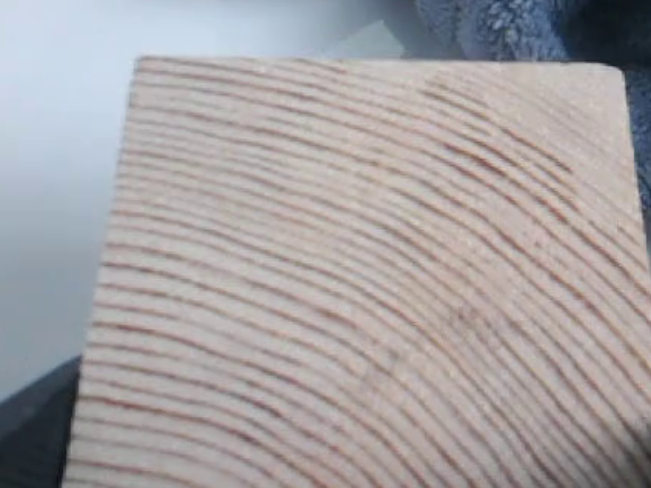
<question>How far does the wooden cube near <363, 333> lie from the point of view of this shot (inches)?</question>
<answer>about 3.6 inches</answer>
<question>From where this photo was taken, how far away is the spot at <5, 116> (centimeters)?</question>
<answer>about 19.5 centimeters</answer>
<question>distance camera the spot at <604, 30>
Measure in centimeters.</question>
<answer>about 17.6 centimeters</answer>
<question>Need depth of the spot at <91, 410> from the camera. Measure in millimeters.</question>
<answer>about 89 millimeters</answer>
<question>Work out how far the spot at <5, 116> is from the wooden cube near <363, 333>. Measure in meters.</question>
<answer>about 0.141 meters</answer>
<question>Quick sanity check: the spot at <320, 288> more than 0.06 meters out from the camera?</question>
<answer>yes</answer>
